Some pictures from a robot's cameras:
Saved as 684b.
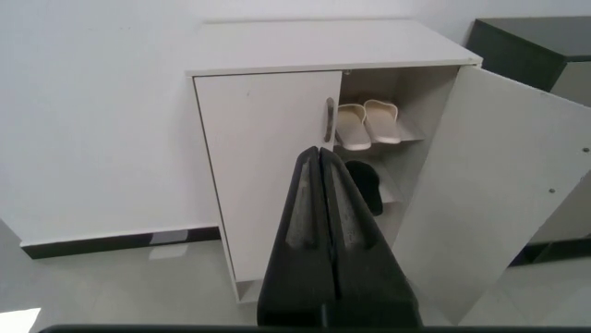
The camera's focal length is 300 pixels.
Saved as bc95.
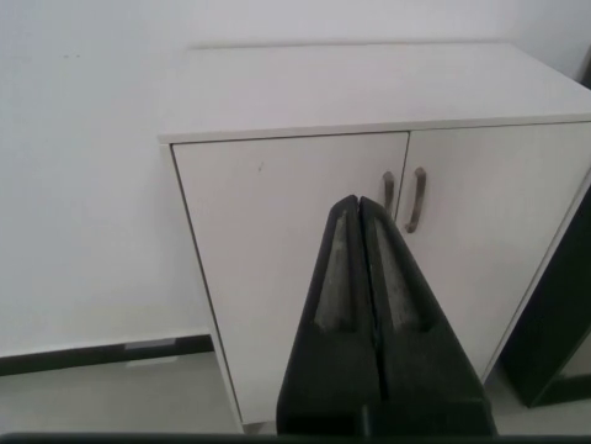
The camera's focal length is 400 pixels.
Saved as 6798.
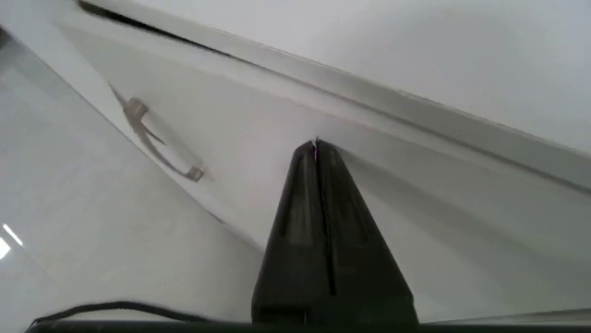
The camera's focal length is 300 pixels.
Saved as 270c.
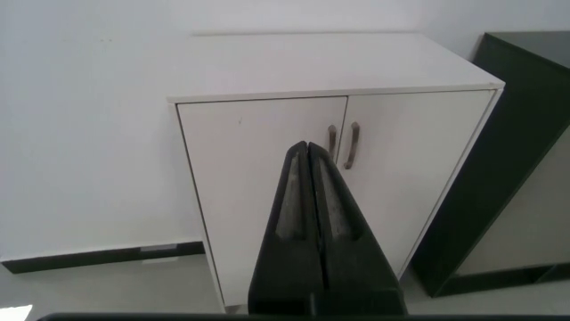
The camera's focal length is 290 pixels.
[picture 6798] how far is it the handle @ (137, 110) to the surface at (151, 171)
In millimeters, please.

~850mm

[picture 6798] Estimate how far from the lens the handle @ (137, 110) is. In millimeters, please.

~270mm

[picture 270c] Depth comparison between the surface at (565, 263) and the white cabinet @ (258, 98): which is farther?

the surface at (565, 263)

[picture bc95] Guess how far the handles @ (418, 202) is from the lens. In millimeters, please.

~483mm

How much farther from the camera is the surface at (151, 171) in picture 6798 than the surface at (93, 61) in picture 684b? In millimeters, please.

373mm

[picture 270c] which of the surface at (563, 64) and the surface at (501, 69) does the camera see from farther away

the surface at (501, 69)

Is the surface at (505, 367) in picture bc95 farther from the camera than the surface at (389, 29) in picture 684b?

yes

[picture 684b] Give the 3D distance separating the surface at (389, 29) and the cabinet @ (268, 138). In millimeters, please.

~378mm

